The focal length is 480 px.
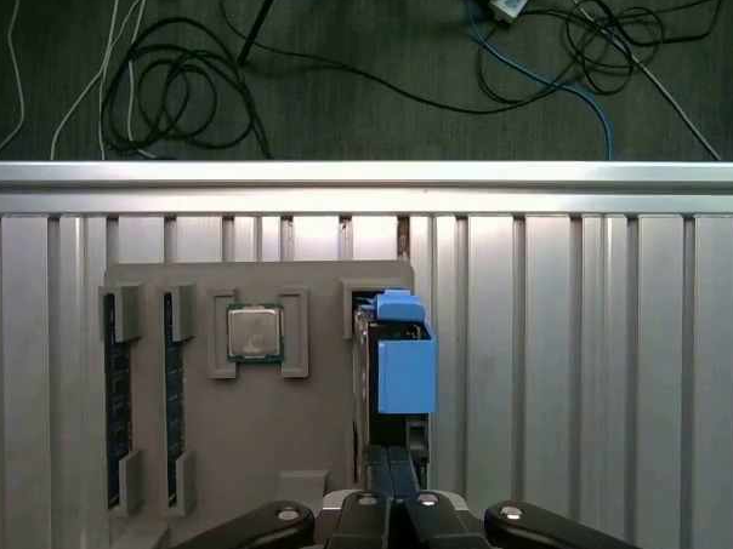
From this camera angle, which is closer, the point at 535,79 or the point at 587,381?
the point at 587,381

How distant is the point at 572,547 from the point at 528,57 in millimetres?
1279

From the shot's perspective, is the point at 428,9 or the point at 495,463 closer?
the point at 495,463

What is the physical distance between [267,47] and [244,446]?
3.568ft

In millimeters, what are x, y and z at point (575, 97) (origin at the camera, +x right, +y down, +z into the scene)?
(511, -433, 1176)

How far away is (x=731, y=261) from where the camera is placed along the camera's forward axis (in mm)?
335

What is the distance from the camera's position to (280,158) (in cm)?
116.3

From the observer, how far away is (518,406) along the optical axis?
335 millimetres

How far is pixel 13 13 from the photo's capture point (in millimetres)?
1172

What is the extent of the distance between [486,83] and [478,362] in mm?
1016

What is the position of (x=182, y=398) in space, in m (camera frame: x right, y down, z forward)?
(-0.123, 0.083, 0.316)

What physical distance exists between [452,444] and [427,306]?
0.098 m

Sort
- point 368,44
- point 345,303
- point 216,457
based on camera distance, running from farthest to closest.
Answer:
point 368,44 → point 216,457 → point 345,303

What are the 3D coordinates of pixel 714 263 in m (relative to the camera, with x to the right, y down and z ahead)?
(0.244, -0.008, 0.335)

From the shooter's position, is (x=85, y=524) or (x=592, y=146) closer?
(x=85, y=524)

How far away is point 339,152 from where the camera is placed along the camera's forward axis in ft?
3.819

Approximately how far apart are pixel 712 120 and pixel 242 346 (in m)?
1.350

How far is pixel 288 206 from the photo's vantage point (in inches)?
13.00

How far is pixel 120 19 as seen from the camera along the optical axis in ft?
3.845

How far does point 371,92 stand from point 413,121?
0.122 m

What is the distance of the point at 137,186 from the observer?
32.9cm

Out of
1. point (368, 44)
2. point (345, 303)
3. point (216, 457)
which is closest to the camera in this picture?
point (345, 303)

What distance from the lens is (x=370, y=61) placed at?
1.168m
